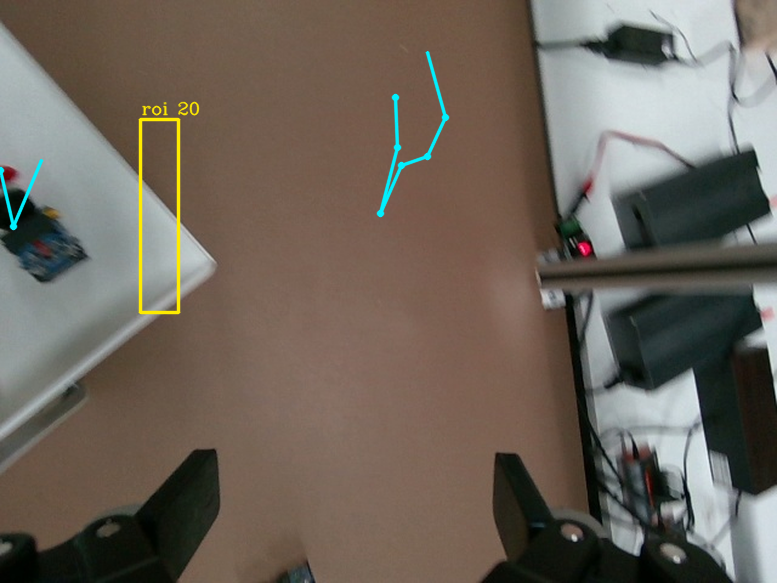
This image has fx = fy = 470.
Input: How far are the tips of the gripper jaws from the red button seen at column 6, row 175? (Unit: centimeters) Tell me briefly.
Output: It's 35.0 centimetres.
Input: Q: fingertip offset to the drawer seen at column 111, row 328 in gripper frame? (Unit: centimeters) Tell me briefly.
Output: Move the gripper 19.6 centimetres to the left, 1.2 centimetres up and 18.7 centimetres forward.
